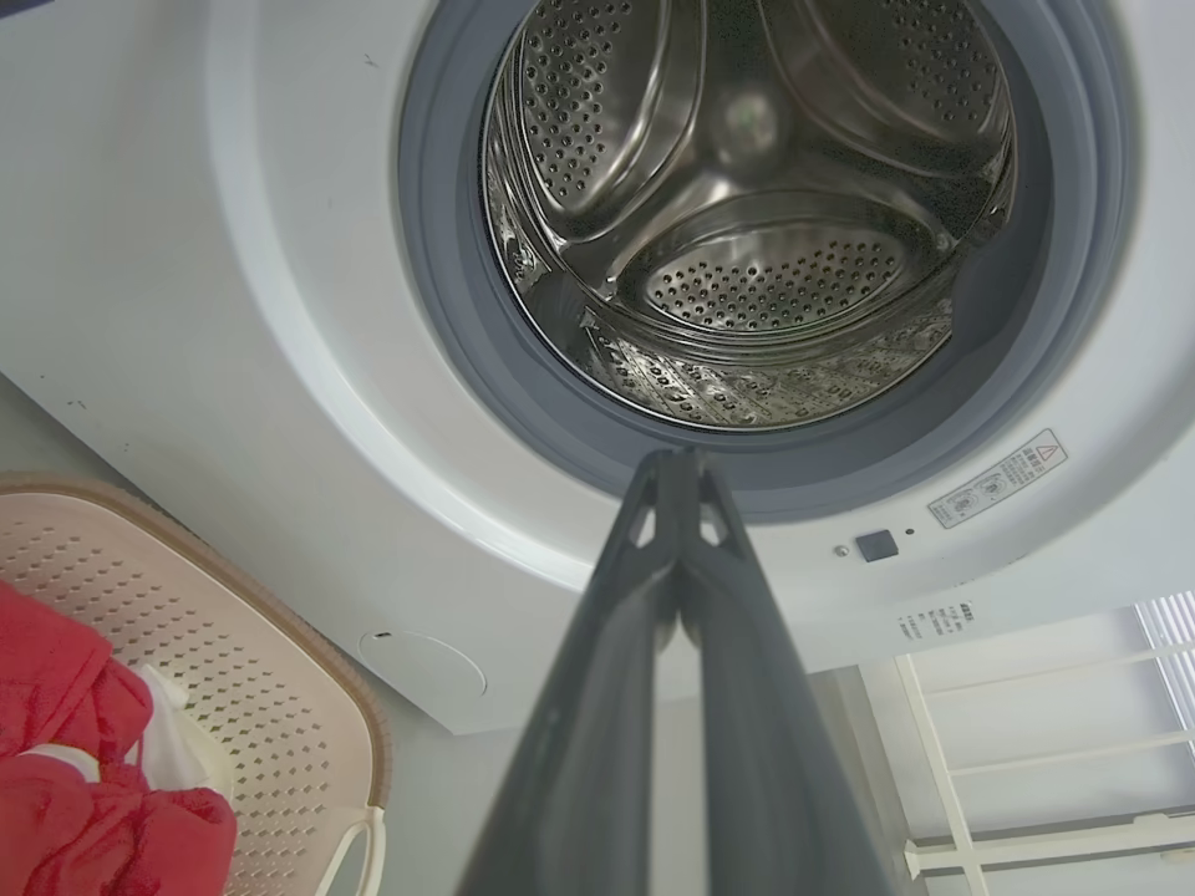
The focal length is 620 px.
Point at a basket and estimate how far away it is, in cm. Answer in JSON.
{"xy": [52, 533], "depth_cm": 31.9}
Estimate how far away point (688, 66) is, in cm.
57.9
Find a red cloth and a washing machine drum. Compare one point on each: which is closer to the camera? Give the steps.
Red cloth: at (14, 686), depth ≈ 30.2 cm
Washing machine drum: at (756, 172), depth ≈ 63.2 cm
Compare the depths: 30.2 < 63.2
Answer: red cloth
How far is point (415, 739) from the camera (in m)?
0.587
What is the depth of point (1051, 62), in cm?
23.6
